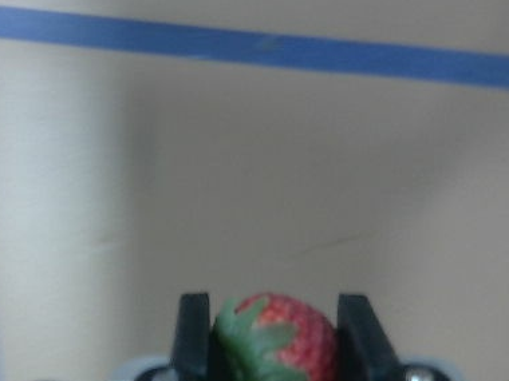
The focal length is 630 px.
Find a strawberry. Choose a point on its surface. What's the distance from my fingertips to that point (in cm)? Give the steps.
Where the fingertips would meet: pixel (275, 336), depth ≈ 15.9 cm
Strawberry: pixel (275, 340), depth ≈ 13.1 cm
Forward = object depth − fingertip depth = 13.1 − 15.9 = -2.8 cm
Right of the fingertips ≈ -0.2 cm
Down from the fingertips ≈ -0.6 cm
Straight-line distance = √(forward² + right² + down²) = √((-2.8)² + (-0.2)² + (-0.6)²) = 2.9 cm
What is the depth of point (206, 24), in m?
0.18
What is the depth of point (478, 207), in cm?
19.7
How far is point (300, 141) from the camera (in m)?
0.20
